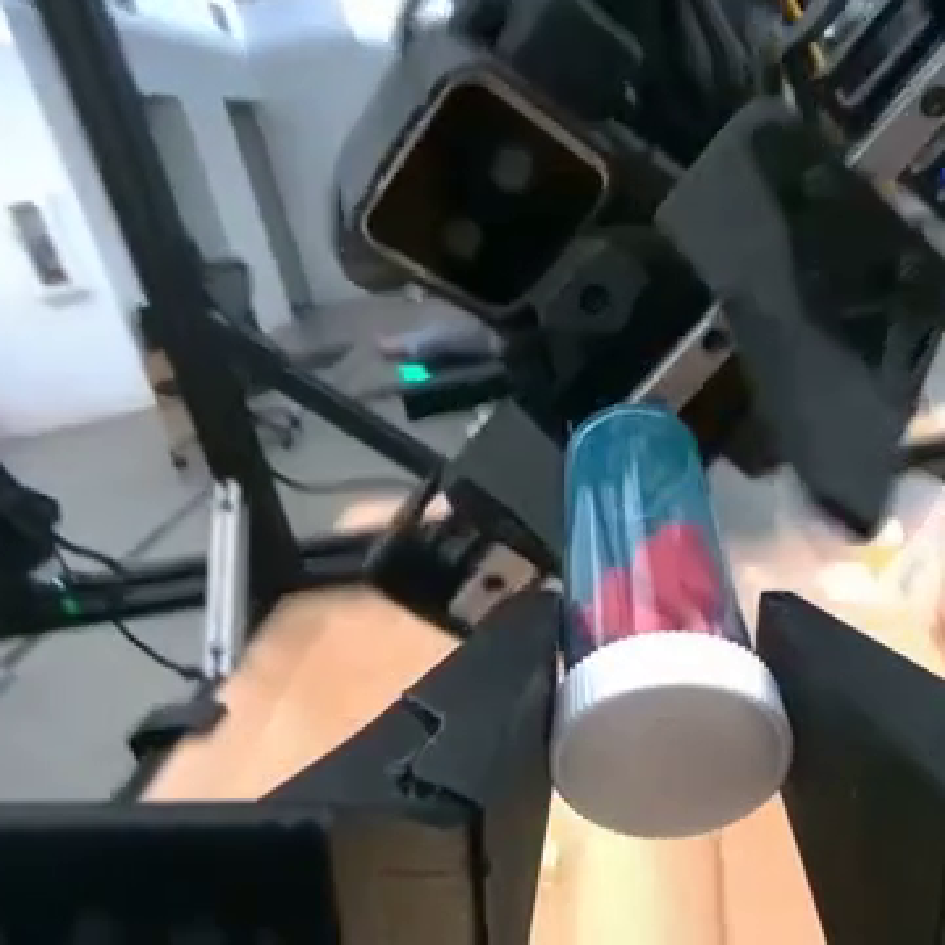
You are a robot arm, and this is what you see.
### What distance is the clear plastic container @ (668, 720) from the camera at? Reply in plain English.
The depth of the clear plastic container @ (668, 720) is 92 millimeters.

